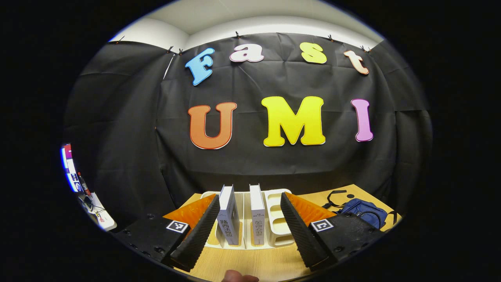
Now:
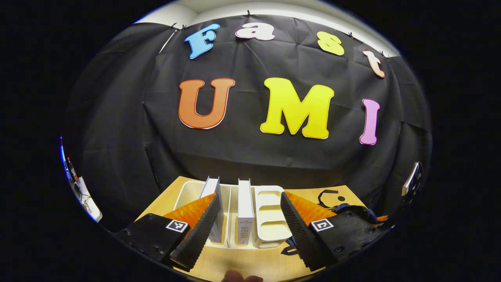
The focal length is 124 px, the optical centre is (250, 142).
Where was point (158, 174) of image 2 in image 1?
[174, 193]
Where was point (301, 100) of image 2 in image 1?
[295, 113]
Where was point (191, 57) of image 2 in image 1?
[194, 84]
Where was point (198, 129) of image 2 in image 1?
[209, 149]
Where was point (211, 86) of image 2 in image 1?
[216, 110]
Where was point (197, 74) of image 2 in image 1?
[202, 99]
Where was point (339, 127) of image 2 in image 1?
[334, 130]
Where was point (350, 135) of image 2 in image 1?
[345, 136]
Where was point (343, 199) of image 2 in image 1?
[353, 196]
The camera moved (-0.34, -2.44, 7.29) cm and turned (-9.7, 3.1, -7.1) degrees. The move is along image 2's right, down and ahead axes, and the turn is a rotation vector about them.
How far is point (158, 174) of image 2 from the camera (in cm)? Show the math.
Match in image 1: (174, 193)
Lens distortion: too large to triangulate
Depth by eye ≈ 59.2 cm
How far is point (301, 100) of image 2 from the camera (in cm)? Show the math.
Match in image 1: (295, 113)
Lens distortion: too large to triangulate
Depth by eye ≈ 47.4 cm
